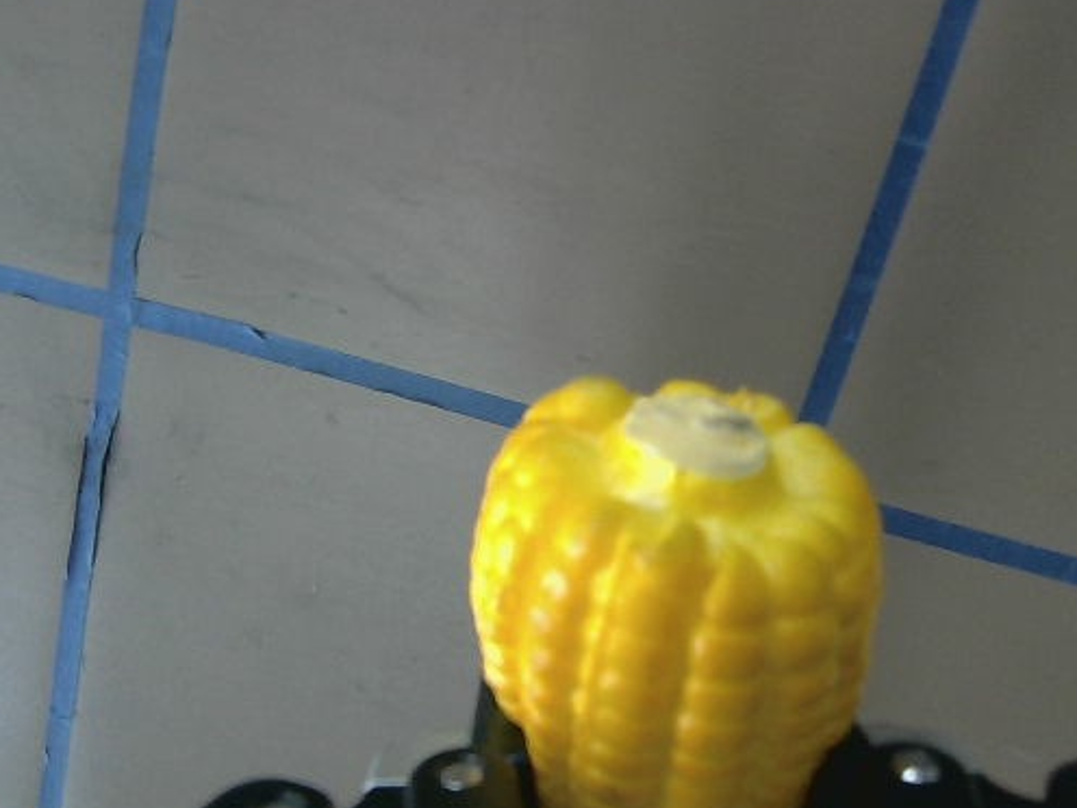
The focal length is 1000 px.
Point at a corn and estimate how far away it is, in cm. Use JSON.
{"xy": [674, 567], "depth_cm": 10.0}
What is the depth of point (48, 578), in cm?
38.3
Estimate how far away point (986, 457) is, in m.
0.331
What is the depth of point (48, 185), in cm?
34.4
